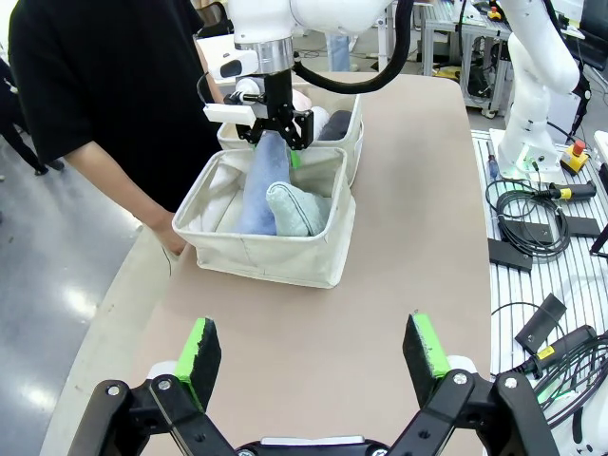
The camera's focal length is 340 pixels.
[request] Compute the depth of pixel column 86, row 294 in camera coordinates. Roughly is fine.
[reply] Approx. 177 cm.
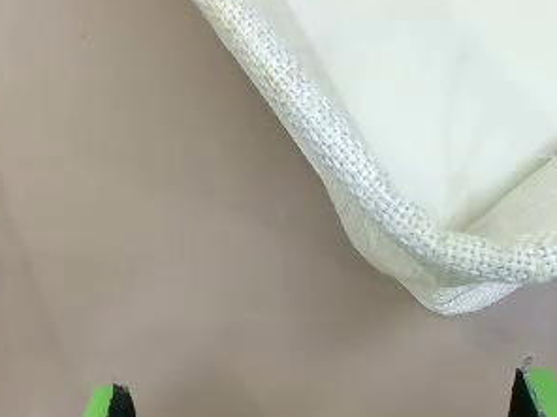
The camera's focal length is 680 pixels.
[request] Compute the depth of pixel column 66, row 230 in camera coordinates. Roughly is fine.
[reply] Approx. 27 cm.
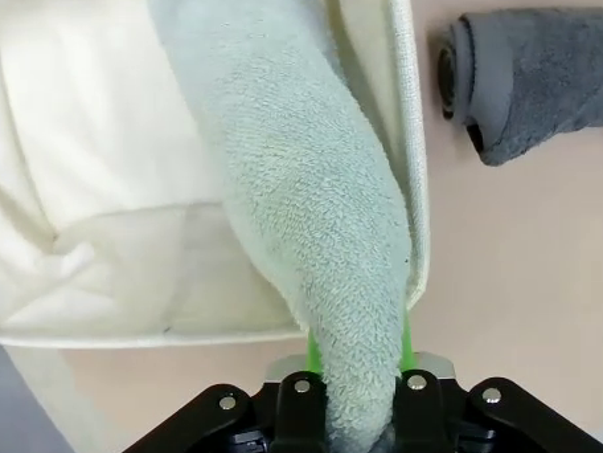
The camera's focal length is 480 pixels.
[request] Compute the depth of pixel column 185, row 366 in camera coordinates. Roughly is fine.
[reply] Approx. 42 cm.
